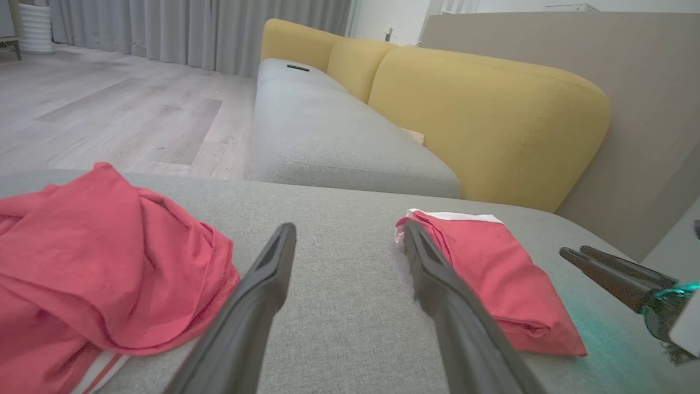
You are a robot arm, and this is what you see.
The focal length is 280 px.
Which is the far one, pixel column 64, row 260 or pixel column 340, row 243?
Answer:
pixel column 340, row 243
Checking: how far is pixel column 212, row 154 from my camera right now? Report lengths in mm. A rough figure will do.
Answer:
1288 mm
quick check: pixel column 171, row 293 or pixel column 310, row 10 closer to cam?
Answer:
pixel column 171, row 293
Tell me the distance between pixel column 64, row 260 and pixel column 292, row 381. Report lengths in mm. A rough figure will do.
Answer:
160 mm
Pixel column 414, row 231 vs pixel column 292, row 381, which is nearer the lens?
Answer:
pixel column 414, row 231
